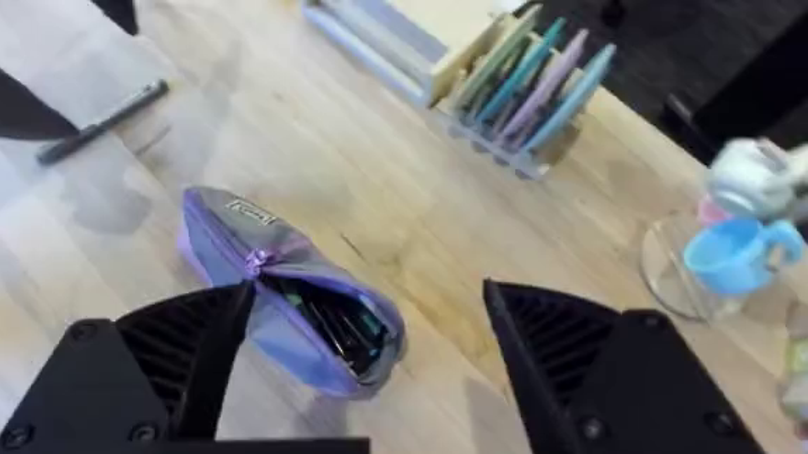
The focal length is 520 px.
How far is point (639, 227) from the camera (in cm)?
49.3
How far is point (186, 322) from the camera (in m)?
0.154
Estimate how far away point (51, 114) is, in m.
0.340
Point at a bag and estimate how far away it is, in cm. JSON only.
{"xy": [321, 351], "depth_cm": 35.8}
